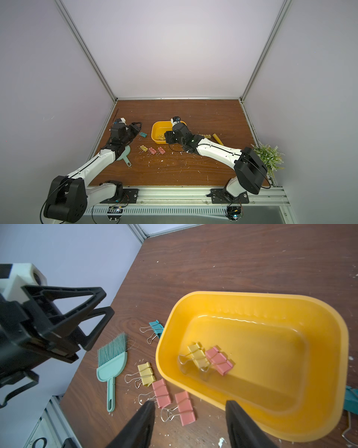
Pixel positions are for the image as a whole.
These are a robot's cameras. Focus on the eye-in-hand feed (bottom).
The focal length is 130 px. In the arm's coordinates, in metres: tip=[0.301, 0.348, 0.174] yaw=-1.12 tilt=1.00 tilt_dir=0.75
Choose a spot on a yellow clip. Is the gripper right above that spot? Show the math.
Yellow clip: at (197, 355)
Going straight down, the gripper lands at: (212, 407)
Gap right in the picture ≈ -0.033 m
Gap up in the picture ≈ 0.087 m
Picture right, in the arm's axes = (cos(yaw), sin(yaw)) = (cos(-1.12), sin(-1.12)) = (0.436, -0.900)
Picture up, in the arm's axes = (-sin(yaw), cos(yaw)) = (0.900, 0.436)
Move = gap right * picture right + gap up * picture up = -0.033 * (0.436, -0.900) + 0.087 * (0.900, 0.436) = (0.064, 0.068) m
Target = tip + move = (0.301, 0.348) + (0.064, 0.068) = (0.365, 0.416) m
Distance to move = sqrt(0.064^2 + 0.068^2) = 0.093 m
Lined up (within 0.02 m)? 0.093 >= 0.02, so no
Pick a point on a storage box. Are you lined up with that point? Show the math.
Storage box: at (242, 318)
Going straight down, the gripper lands at: (212, 407)
Gap right in the picture ≈ 0.063 m
Gap up in the picture ≈ 0.149 m
Picture right, in the arm's axes = (cos(yaw), sin(yaw)) = (cos(-1.12), sin(-1.12)) = (0.436, -0.900)
Picture up, in the arm's axes = (-sin(yaw), cos(yaw)) = (0.900, 0.436)
Move = gap right * picture right + gap up * picture up = 0.063 * (0.436, -0.900) + 0.149 * (0.900, 0.436) = (0.162, 0.008) m
Target = tip + move = (0.301, 0.348) + (0.162, 0.008) = (0.463, 0.356) m
Distance to move = sqrt(0.162^2 + 0.008^2) = 0.162 m
Lined up (within 0.02 m)? 0.162 >= 0.02, so no
